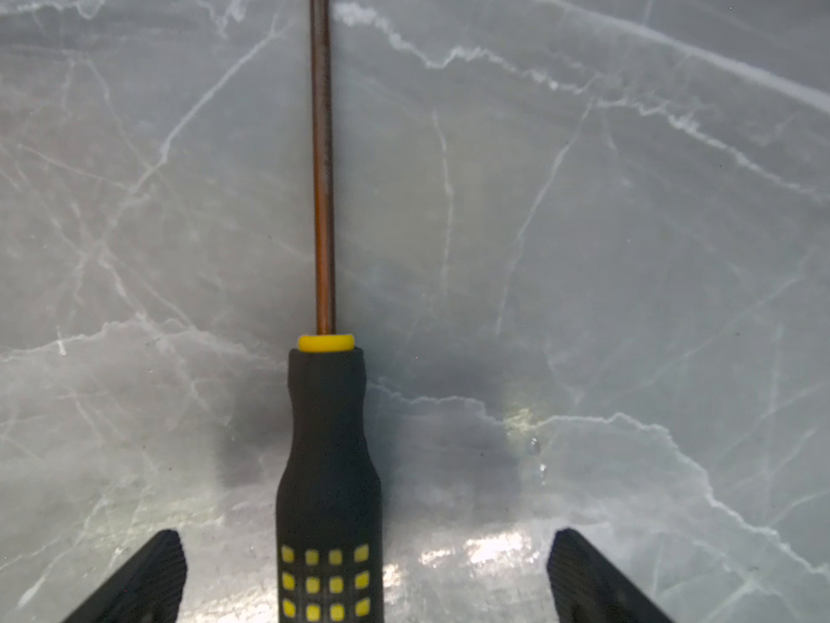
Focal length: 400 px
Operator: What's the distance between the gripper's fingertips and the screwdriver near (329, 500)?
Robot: I estimate 0.017 m.
